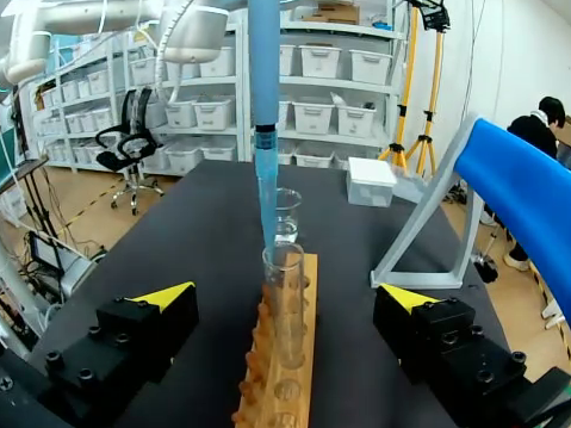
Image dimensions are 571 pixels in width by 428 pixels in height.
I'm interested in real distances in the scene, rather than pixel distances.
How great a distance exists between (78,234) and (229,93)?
183.4cm

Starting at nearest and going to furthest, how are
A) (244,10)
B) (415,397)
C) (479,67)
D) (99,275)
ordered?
(415,397), (99,275), (244,10), (479,67)

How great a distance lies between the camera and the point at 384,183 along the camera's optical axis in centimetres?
51.5

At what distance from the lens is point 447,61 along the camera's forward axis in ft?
5.361

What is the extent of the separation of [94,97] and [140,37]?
32.99 inches

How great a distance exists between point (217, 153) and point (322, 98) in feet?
3.286

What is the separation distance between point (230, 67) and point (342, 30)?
0.873m

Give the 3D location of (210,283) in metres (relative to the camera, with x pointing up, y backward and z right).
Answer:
(-0.106, -0.361, -0.114)

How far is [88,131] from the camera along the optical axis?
2.128m

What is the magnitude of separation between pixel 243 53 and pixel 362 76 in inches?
34.40

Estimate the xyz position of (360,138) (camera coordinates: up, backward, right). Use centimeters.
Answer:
(56.0, -177.2, 56.5)

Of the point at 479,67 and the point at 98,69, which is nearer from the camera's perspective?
the point at 479,67

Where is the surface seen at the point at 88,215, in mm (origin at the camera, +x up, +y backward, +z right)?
(-42, -1749, -1760)

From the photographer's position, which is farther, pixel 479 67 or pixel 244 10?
pixel 479 67

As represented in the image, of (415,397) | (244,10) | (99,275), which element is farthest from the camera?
(244,10)

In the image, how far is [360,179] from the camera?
52.4 centimetres

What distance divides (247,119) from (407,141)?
147.3 cm

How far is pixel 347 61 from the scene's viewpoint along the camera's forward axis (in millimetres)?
1654

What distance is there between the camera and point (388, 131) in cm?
193.4

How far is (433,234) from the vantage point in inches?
18.06

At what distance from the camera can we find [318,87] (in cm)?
194.6

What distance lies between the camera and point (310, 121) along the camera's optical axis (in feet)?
5.615

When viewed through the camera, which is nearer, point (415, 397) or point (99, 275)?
point (415, 397)
